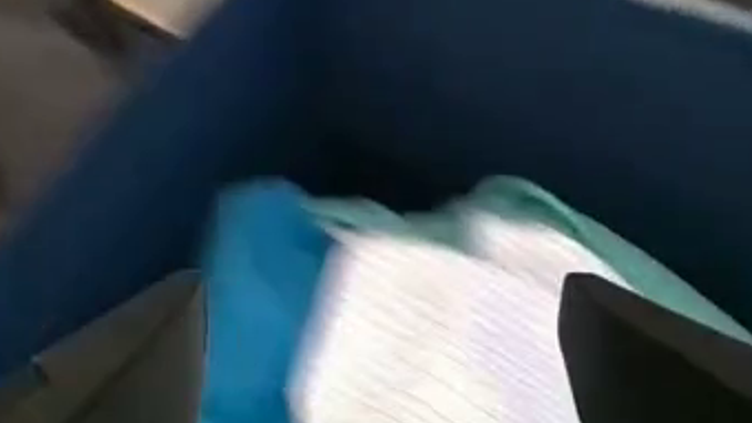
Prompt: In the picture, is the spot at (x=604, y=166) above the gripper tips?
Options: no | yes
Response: yes

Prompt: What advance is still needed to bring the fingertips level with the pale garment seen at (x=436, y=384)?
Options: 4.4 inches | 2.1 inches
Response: 4.4 inches

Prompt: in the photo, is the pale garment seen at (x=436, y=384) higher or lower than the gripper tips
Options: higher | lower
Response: lower

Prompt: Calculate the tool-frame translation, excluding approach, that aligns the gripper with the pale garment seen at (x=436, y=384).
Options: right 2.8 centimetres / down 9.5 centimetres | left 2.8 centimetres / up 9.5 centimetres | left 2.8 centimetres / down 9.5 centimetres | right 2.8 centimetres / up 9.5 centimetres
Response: right 2.8 centimetres / down 9.5 centimetres

